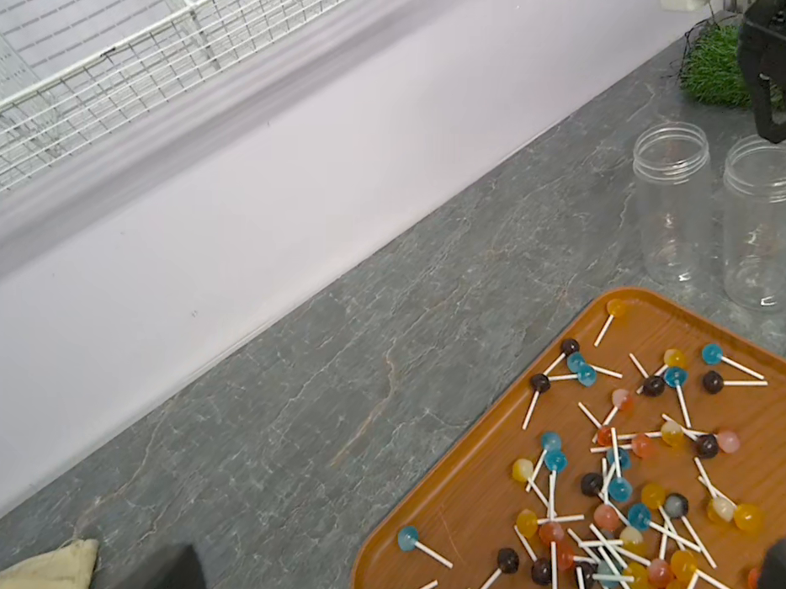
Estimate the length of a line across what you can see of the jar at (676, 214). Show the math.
Real span ≈ 12.9 cm
Edge pixels: (668, 122), (682, 281)
Span in pixels = √((682 − 668)² + (281 − 122)²) = 160 px
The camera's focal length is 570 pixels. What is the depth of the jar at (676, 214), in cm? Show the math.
Depth = focal length × real span / span in pixels = 570 × 12.9 / 160 = 46.0 cm
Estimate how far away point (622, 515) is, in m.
0.362
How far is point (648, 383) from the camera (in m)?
0.411
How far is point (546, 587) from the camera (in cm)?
34.5
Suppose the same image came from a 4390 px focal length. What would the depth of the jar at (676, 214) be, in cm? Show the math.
Depth = focal length × real span / span in pixels = 4390 × 12.9 / 160 = 353.9 cm
